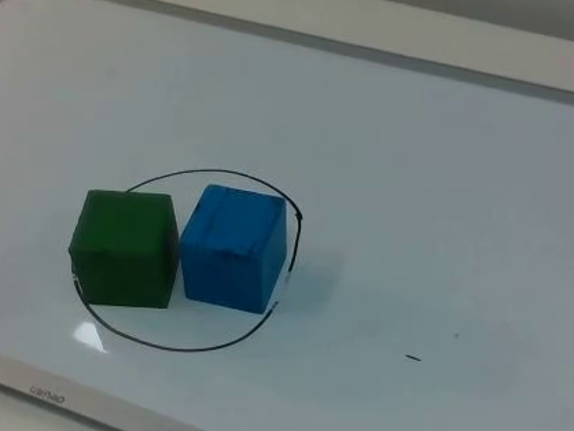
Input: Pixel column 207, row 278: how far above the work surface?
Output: 3.1 centimetres
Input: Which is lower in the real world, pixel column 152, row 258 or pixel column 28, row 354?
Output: pixel column 28, row 354
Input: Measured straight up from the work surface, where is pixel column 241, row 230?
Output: 5.8 centimetres
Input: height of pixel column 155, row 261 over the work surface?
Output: 4.7 centimetres
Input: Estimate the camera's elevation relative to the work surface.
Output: 38.2 centimetres
